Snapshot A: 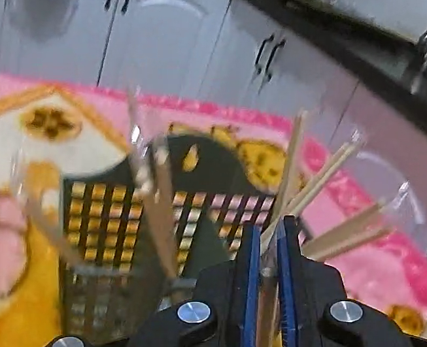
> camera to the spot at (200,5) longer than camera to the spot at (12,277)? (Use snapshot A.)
yes
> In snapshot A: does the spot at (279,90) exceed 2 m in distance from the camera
no
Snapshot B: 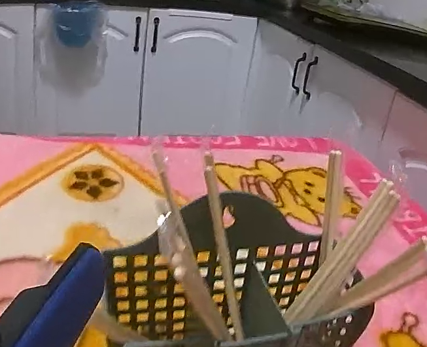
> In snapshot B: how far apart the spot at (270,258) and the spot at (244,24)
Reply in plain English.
Measured in 3D, the distance from the spot at (270,258) to the spot at (244,24) is 1.268 m.
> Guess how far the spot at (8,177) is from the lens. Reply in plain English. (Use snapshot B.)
The estimated depth of the spot at (8,177) from the camera is 0.525 m.
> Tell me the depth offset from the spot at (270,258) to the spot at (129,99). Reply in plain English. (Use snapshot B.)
Seen from the camera, the spot at (129,99) lies further off than the spot at (270,258) by about 1.169 m.
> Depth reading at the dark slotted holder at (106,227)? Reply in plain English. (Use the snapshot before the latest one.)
The photo places the dark slotted holder at (106,227) at a depth of 0.286 m.
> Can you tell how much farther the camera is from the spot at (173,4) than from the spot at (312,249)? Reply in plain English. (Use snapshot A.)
Along the depth axis, the spot at (173,4) lies beyond the spot at (312,249) by 1.098 m.
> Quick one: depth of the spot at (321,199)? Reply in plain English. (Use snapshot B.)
The spot at (321,199) appears at a camera distance of 0.579 m.
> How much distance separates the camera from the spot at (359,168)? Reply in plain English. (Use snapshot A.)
Seen from the camera, the spot at (359,168) lies at a depth of 0.745 m.
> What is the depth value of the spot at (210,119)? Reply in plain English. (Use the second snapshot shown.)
The distance between the lens and the spot at (210,119) is 1.582 m.
